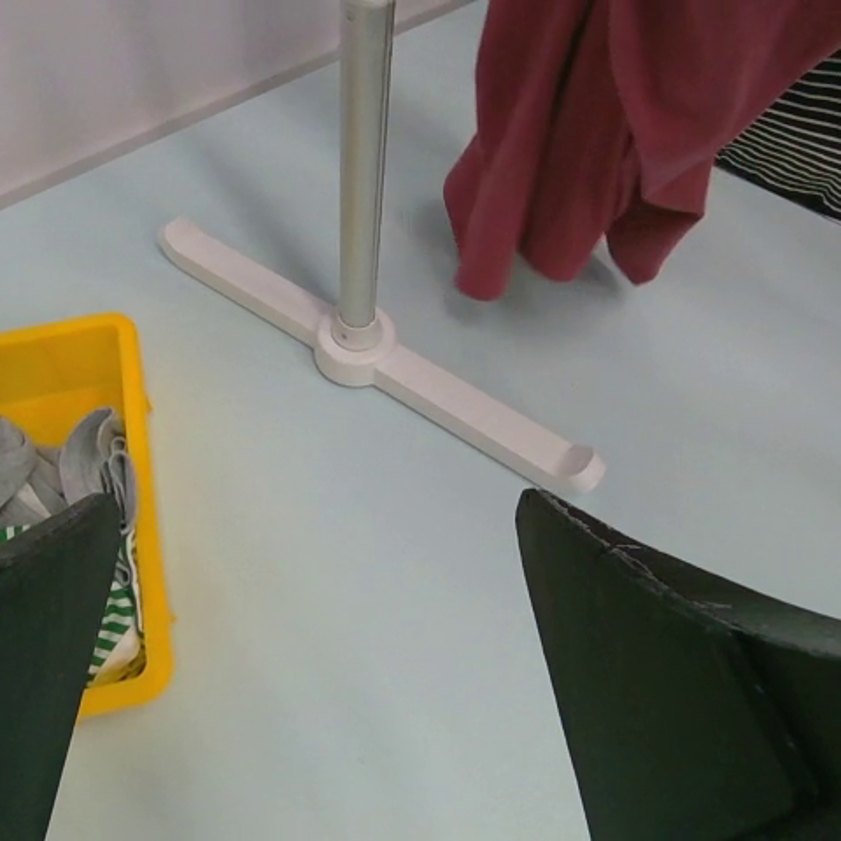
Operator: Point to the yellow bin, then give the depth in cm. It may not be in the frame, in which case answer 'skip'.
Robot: 135,526, 37.5cm
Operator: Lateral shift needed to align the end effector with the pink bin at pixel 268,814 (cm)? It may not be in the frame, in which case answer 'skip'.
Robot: skip
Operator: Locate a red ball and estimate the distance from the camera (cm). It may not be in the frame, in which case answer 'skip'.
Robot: skip
